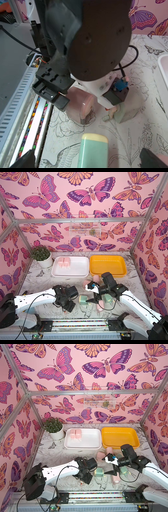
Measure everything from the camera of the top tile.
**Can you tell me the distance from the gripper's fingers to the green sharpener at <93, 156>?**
4.4 in

